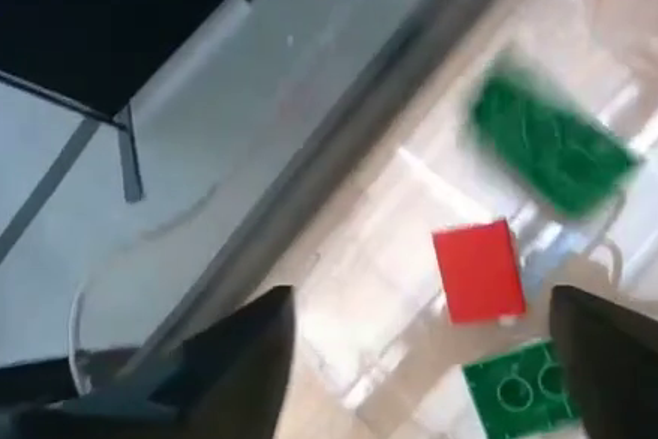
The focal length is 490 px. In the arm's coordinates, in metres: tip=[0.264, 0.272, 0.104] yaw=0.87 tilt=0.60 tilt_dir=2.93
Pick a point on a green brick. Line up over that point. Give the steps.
Green brick: at (516, 381)
Going straight down, the gripper lands at: (473, 315)
Error right in the image ≈ 0.015 m
Error up in the image ≈ -0.024 m
Image right, in the arm's axes = (cos(yaw), sin(yaw)) = (cos(0.87), sin(0.87)) = (0.645, 0.764)
Image up, in the arm's axes = (-sin(yaw), cos(yaw)) = (-0.764, 0.645)
Move = error right × image right + error up × image up = 0.015 × (0.645, 0.764) + (-0.024) × (-0.764, 0.645) = (0.028, -0.004) m
Target = tip + move = (0.264, 0.272) + (0.028, -0.004) = (0.292, 0.268) m
Length of the move = √(0.028² + (-0.004)²) = 0.028 m
Already lined up (within 0.02 m)? 0.028 ≥ 0.02, so no
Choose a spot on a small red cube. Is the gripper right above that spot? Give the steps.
Small red cube: at (475, 256)
Going straight down, the gripper lands at: (473, 315)
Error right in the image ≈ 0.002 m
Error up in the image ≈ 0.023 m
Image right, in the arm's axes = (cos(yaw), sin(yaw)) = (cos(0.87), sin(0.87)) = (0.645, 0.764)
Image up, in the arm's axes = (-sin(yaw), cos(yaw)) = (-0.764, 0.645)
Move = error right × image right + error up × image up = 0.002 × (0.645, 0.764) + 0.023 × (-0.764, 0.645) = (-0.016, 0.016) m
Target = tip + move = (0.264, 0.272) + (-0.016, 0.016) = (0.248, 0.288) m
Length of the move = √((-0.016)² + 0.016²) = 0.023 m
Lined up (within 0.02 m)? 0.023 ≥ 0.02, so no
